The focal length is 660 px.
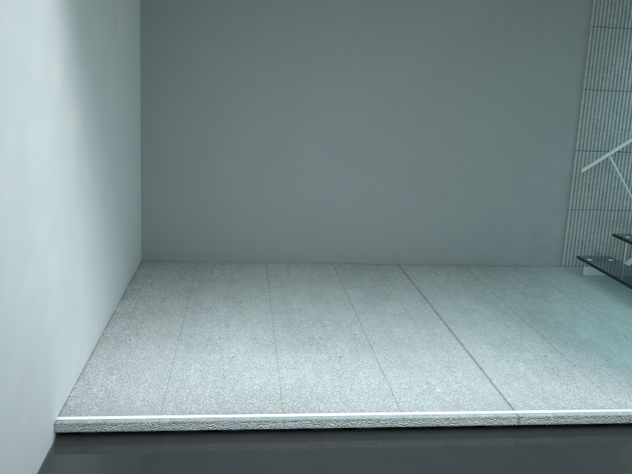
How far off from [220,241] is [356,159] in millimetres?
1027

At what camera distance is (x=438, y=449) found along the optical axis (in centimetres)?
240

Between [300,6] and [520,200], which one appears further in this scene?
[520,200]

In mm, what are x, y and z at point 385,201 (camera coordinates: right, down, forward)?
(461, -234, 4344)

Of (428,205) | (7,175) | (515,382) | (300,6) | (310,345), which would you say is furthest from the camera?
(428,205)

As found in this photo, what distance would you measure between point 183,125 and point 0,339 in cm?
250

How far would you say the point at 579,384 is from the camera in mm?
2818

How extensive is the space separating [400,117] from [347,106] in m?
0.36

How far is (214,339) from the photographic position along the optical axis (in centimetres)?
311

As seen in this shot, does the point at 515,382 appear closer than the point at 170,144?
Yes

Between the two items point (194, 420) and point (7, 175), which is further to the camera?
point (194, 420)

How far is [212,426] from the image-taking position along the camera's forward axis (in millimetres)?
2400

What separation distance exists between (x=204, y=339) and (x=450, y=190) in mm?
2059

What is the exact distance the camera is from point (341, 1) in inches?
157

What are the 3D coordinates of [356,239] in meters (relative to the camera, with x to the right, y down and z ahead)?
(0.27, 0.02, 4.39)

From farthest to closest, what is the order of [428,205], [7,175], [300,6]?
[428,205], [300,6], [7,175]

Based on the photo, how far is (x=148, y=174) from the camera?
4135 mm

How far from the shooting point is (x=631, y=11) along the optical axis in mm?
4190

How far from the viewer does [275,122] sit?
13.6 feet

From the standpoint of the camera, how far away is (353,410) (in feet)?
8.26

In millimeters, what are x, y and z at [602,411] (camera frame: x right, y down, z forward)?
(1109, 675, 2589)

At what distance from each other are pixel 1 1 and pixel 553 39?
352cm

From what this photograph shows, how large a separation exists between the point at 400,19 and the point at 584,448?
2.71 m
